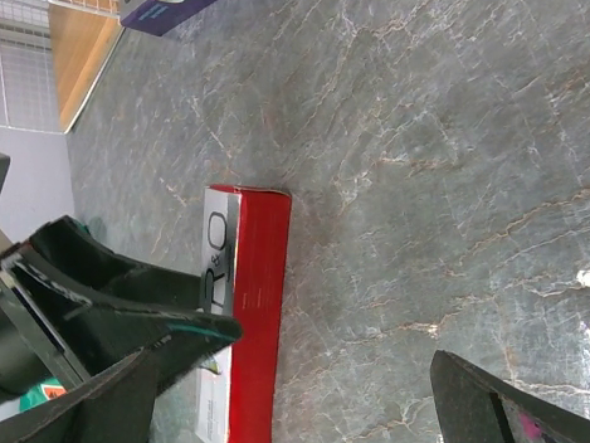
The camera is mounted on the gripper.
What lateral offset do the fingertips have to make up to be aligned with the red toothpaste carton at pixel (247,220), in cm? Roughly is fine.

left 3

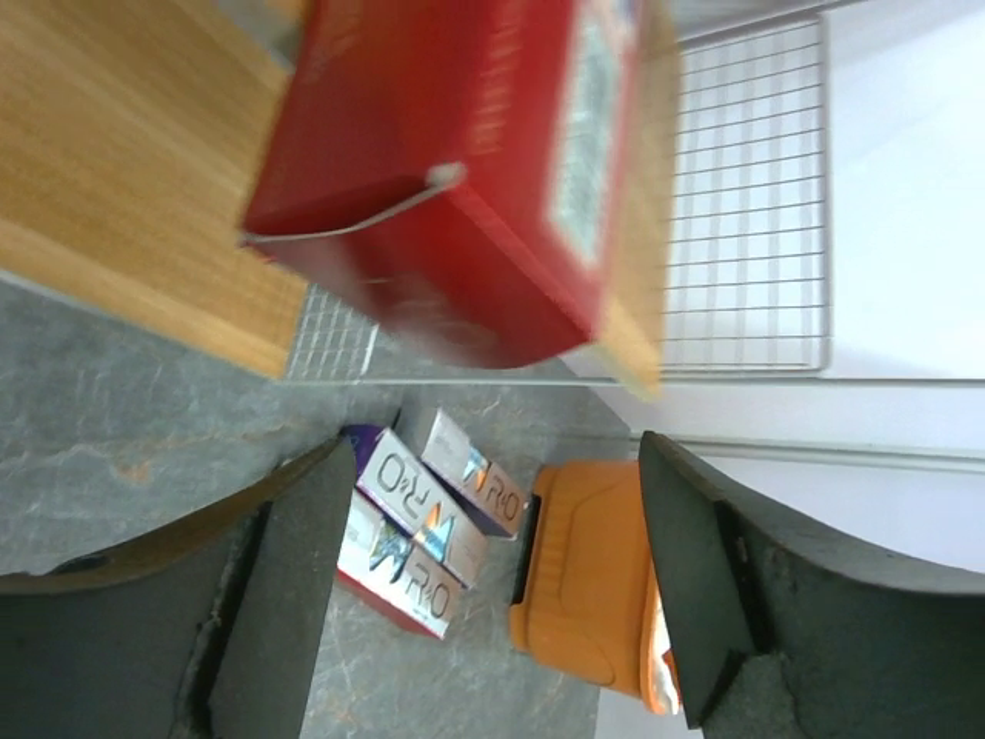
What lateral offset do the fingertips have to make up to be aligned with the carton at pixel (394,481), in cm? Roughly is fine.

left 8

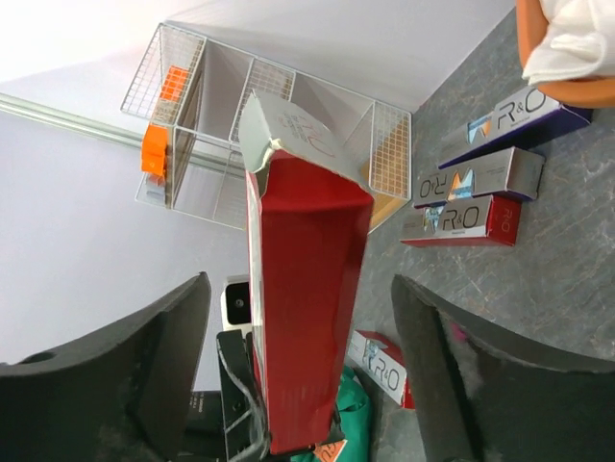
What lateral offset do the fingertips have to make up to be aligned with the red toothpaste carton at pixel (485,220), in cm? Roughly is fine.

right 20

